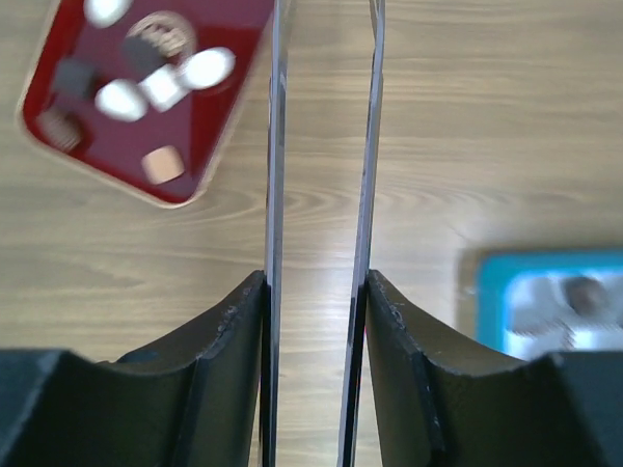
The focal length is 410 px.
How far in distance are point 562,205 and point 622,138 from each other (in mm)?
78

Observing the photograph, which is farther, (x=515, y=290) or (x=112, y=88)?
(x=515, y=290)

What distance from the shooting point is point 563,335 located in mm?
352

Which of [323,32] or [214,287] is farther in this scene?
[214,287]

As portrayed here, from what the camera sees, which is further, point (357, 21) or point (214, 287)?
point (214, 287)

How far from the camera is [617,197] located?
360 millimetres

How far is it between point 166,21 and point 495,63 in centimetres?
28.6

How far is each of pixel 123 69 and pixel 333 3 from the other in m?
0.19

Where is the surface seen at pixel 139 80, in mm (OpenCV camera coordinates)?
(-148, -132, 350)

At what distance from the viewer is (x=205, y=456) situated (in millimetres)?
73

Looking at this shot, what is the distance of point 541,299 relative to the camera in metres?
0.36

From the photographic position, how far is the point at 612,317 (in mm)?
357

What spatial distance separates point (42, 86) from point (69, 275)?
0.17 meters

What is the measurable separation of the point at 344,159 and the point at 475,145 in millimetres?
117

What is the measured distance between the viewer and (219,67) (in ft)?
1.10

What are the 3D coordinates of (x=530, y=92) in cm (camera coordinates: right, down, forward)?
(19.2, -12.4, 34.9)

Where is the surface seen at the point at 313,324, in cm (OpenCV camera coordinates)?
(0.2, 8.6, 38.3)

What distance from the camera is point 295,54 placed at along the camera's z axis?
34.9 centimetres

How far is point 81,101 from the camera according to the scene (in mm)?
356

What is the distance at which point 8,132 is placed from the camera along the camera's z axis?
363 mm

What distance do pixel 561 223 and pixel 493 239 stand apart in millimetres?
64
